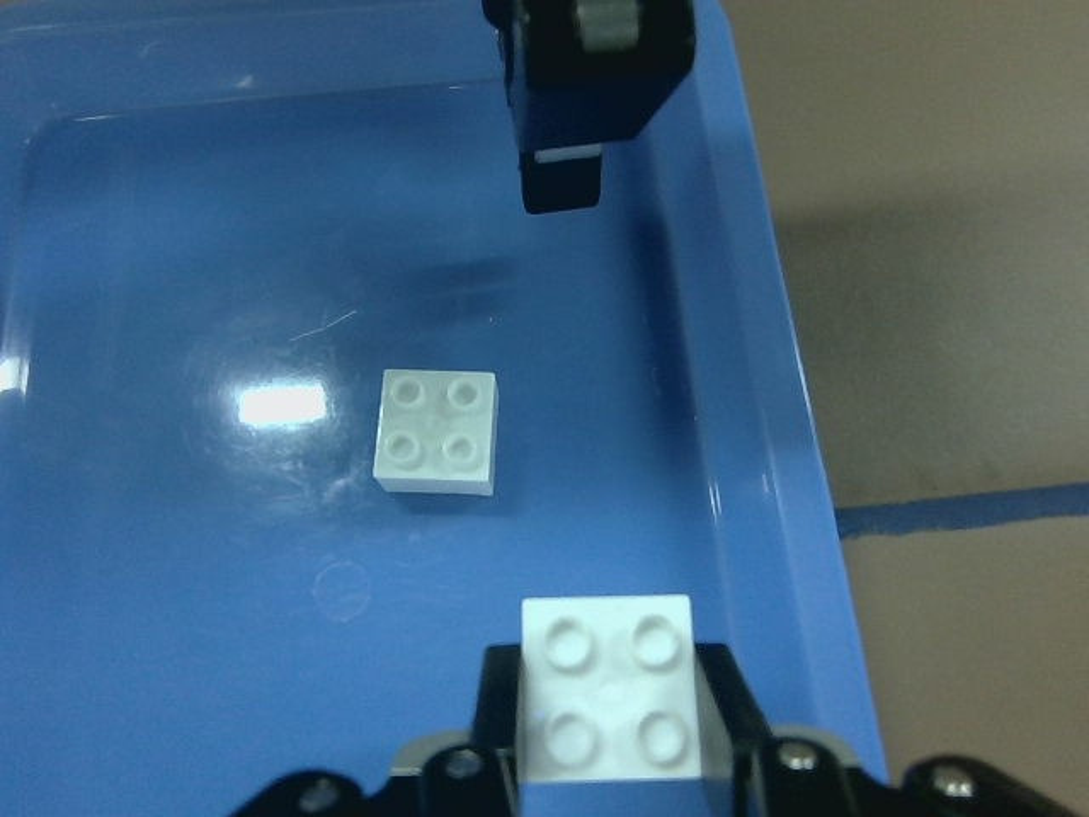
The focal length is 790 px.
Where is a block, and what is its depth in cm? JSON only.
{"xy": [436, 416], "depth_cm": 22.5}
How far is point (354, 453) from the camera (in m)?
0.240
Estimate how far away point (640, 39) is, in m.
0.115
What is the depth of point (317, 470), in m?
0.238
